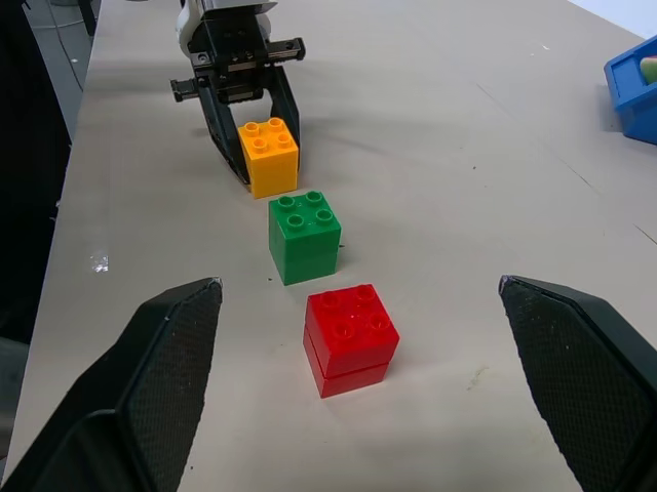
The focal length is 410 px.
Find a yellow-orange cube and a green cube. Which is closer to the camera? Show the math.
Yellow-orange cube: at (270, 148), depth ≈ 24.0 cm
Green cube: at (304, 226), depth ≈ 19.9 cm
Depths: 19.9 < 24.0
Answer: green cube
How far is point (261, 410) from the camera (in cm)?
16.6
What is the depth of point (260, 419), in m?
0.164
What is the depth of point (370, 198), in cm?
27.0
